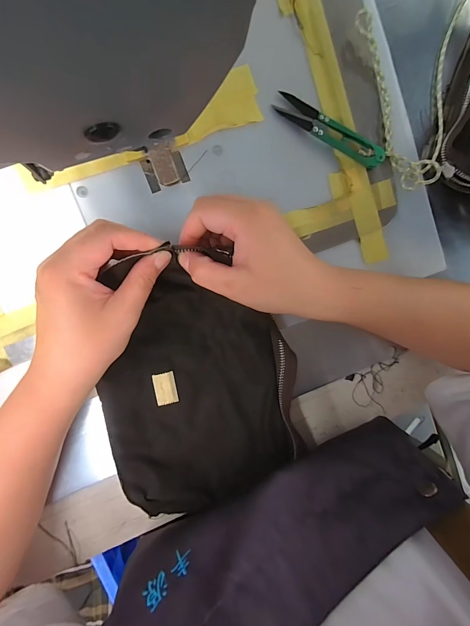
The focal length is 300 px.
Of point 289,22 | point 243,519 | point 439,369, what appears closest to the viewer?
point 243,519

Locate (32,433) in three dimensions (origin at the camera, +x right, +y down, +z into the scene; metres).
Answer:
(-0.130, 0.077, 0.190)

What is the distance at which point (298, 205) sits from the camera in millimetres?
266

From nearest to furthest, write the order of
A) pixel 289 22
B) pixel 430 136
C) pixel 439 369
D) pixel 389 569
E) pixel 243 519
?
pixel 389 569 → pixel 243 519 → pixel 289 22 → pixel 430 136 → pixel 439 369

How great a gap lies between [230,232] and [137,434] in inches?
7.48

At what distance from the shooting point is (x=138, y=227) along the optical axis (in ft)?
0.812

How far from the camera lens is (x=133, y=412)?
25.8cm

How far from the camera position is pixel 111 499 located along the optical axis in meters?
0.276

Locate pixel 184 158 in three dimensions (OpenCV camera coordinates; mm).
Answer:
(-43, -130, 248)

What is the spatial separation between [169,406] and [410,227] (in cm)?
28.4

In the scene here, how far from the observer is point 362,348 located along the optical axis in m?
0.386

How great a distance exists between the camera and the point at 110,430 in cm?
25.3

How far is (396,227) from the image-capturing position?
28.6 cm

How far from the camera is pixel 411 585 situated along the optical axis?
175 millimetres

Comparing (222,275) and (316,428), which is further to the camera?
(316,428)

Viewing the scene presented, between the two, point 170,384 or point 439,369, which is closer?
point 170,384

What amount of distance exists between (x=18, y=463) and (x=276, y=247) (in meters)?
0.221

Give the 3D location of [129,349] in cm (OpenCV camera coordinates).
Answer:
(-8.8, 3.0, 24.6)

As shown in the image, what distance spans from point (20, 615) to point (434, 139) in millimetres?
524

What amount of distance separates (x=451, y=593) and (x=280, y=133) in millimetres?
337

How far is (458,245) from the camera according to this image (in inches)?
12.77

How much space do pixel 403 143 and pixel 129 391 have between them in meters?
0.340
